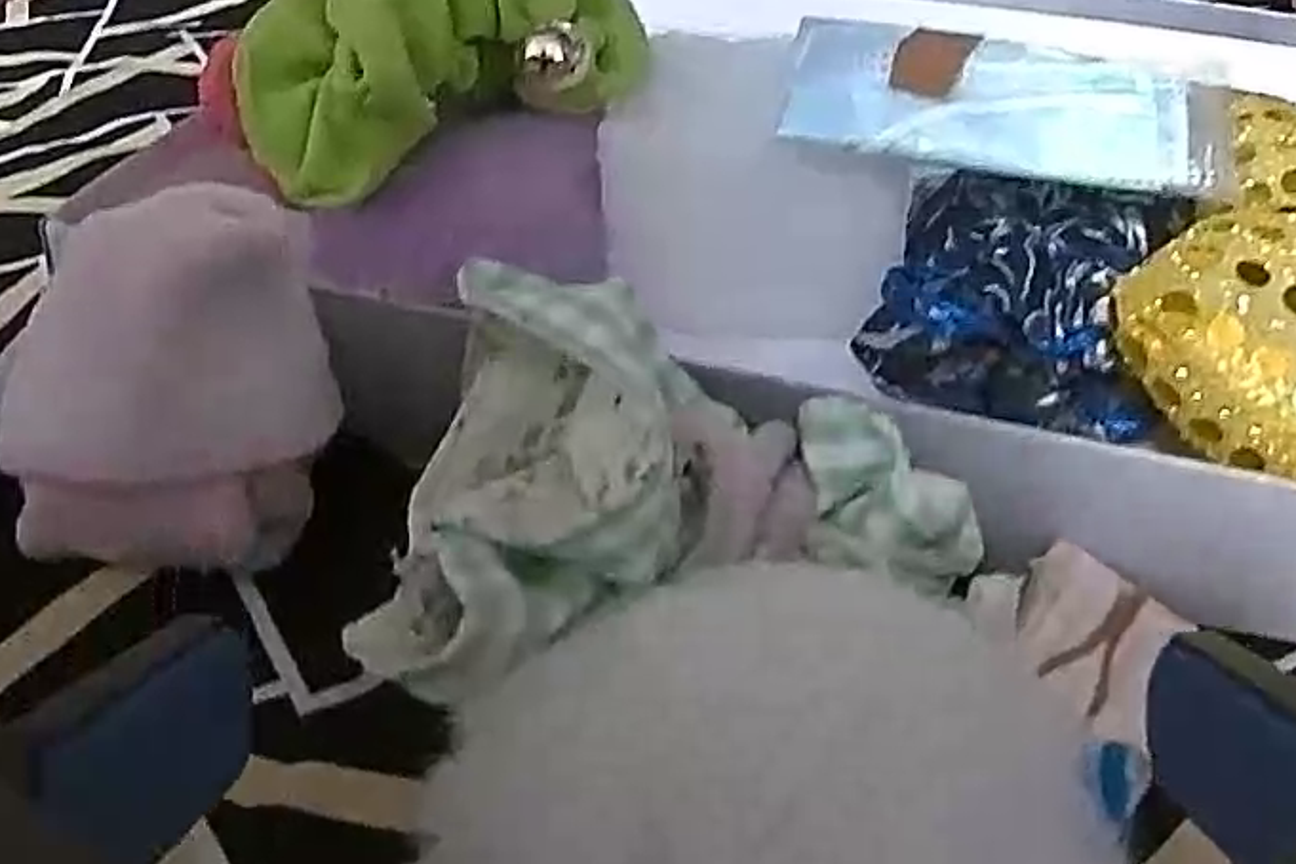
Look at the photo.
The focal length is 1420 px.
1. To be centred horizontally in the shot, must the packaged mask move to the right or to the left? Answer in JSON.
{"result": "left"}
2. Find the green checked cloth at column 615, row 488 in the image. Is the packaged mask to the right or left of it? Answer in JSON.
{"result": "right"}
3. Benchmarked against the white fluffy ball, is the packaged mask farther or closer from the viewer's standpoint? Answer in JSON.
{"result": "farther"}
